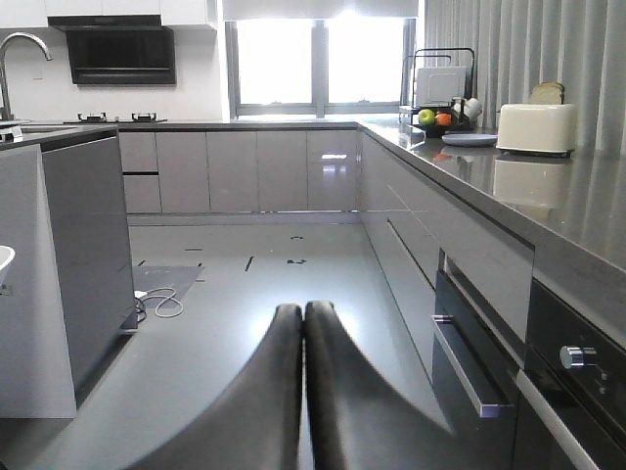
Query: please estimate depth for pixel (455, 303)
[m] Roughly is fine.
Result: 1.29 m.
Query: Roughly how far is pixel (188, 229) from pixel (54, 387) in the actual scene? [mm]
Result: 2316 mm.
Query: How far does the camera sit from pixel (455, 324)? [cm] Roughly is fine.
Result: 130 cm.
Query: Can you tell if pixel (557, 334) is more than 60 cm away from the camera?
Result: Yes.
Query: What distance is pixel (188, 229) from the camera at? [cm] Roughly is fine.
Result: 385 cm.
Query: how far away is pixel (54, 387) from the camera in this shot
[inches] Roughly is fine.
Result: 62 in.
